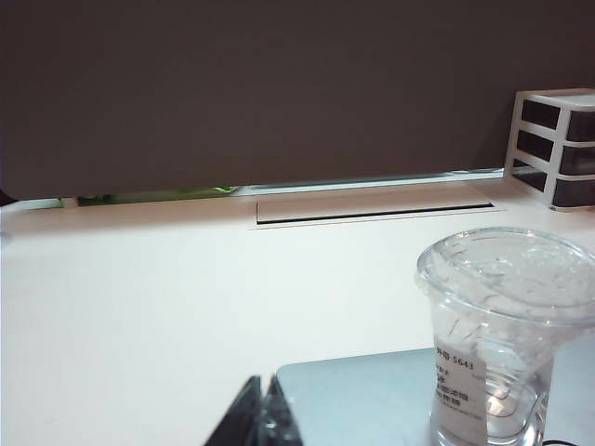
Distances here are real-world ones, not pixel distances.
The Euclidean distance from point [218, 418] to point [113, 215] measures 47.9 cm.
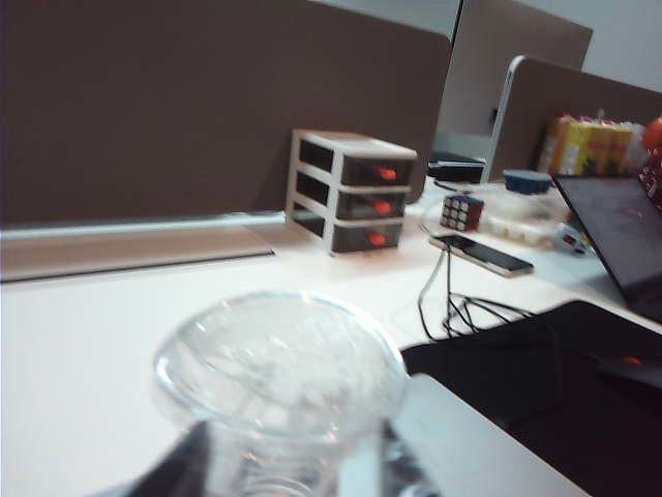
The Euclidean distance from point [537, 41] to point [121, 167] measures 124.2 cm.
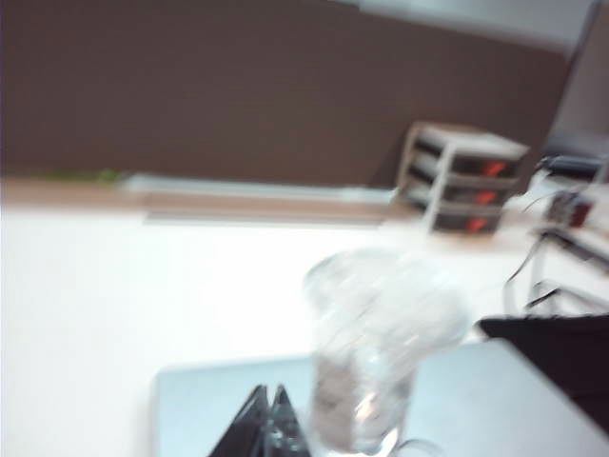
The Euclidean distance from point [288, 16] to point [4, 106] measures 42.7 cm.
